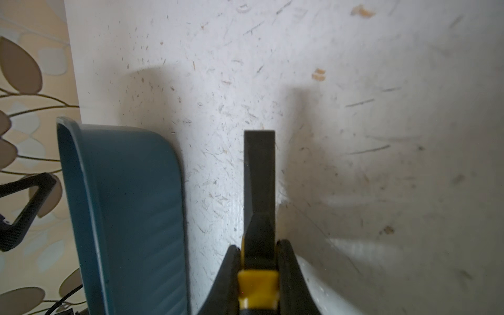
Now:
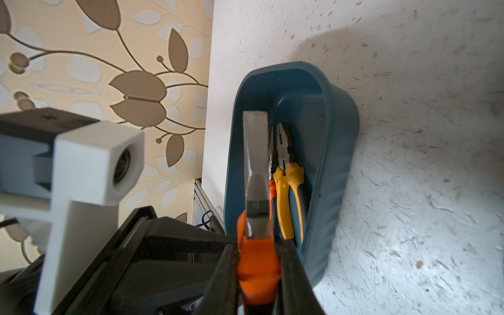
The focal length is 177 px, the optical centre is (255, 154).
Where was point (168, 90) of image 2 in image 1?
[14, 119]
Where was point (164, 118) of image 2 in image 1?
[16, 157]
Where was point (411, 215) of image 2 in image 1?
hidden
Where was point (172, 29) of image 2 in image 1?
[3, 38]
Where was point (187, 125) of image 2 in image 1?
hidden
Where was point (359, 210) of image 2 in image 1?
[198, 257]
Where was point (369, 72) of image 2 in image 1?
[179, 118]
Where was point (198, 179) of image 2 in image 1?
hidden
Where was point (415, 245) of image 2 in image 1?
hidden
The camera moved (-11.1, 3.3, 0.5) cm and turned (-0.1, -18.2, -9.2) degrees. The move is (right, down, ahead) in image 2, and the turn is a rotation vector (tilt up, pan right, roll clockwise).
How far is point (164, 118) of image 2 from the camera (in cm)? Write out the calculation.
Same point in image 1: (16, 157)
Lens distortion: small
Without the rotation = (16, 157) rotated by (0.1, 18.2, 9.2) degrees = (131, 132)
Shift in x = 131 - 164 = -33 px
Pixels from centre = 131 - 255 = -124 px
Depth = (focal length × move right - pixels from centre × move ahead) / shift = (177 × (-11.1) - (-124) × 0.5) / (-33) = (-1964.7 - (-62)) / (-33) = -1902.7 / (-33) = 57.7 cm
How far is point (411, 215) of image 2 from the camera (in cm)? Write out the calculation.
Same point in image 1: hidden, so can't triangulate
Depth by eye ≈ 13.6 cm
